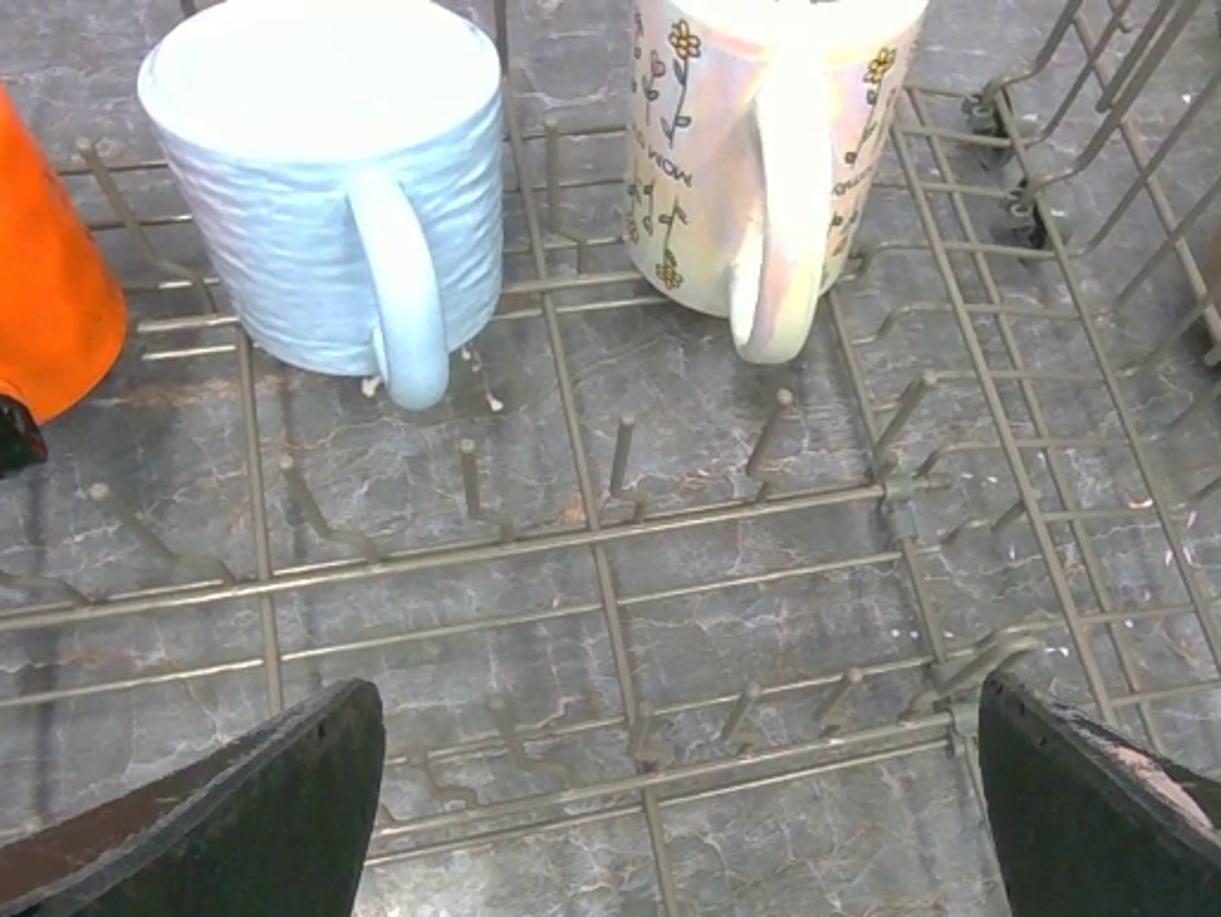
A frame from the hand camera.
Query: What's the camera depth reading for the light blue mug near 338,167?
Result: About 0.274 m.
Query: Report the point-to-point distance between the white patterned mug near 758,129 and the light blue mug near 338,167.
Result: About 0.115 m.
